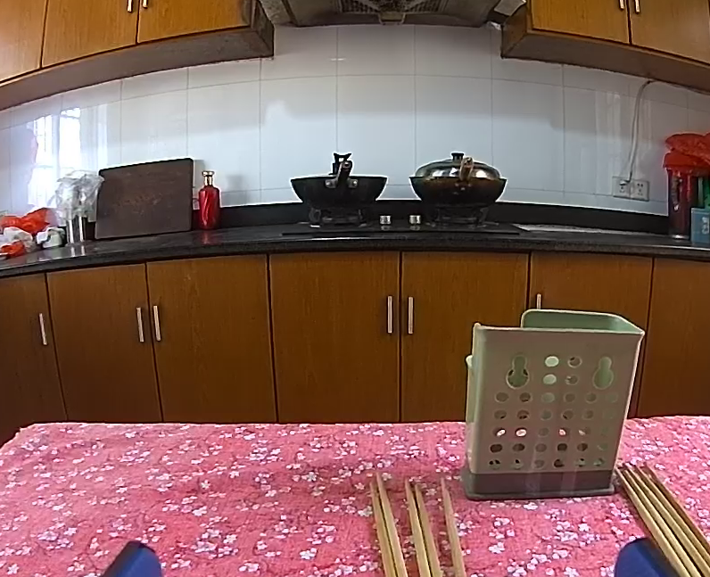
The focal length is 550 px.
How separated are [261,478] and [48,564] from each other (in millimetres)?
197

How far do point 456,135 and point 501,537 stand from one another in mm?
1926

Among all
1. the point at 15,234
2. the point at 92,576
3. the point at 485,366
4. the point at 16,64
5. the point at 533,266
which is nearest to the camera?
the point at 92,576

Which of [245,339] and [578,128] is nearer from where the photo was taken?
[245,339]

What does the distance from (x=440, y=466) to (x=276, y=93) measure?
75.36 inches

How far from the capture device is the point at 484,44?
2.031 m

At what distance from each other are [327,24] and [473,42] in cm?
57.4

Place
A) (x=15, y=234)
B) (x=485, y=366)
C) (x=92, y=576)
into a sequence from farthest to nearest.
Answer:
(x=15, y=234)
(x=485, y=366)
(x=92, y=576)

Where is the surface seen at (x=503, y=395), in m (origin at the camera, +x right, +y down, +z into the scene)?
(0.111, 0.078, 0.394)

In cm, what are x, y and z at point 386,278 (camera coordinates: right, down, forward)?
(9.1, -2.9, 158.7)

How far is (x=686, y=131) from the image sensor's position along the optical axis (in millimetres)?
2037

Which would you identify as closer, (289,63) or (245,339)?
(245,339)

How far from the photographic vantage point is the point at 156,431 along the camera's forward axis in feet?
1.786

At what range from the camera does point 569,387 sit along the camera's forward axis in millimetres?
389

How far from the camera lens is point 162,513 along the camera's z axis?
0.387 m

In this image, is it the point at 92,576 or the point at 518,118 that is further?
the point at 518,118

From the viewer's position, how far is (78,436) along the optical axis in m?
0.531

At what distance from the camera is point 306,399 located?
1649mm

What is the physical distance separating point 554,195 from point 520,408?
1.897m

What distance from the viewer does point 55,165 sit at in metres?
2.142

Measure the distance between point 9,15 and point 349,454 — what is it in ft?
7.322

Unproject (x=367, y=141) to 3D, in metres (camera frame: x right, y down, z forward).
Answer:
(0.044, -0.580, 2.098)

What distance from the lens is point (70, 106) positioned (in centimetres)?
210.8
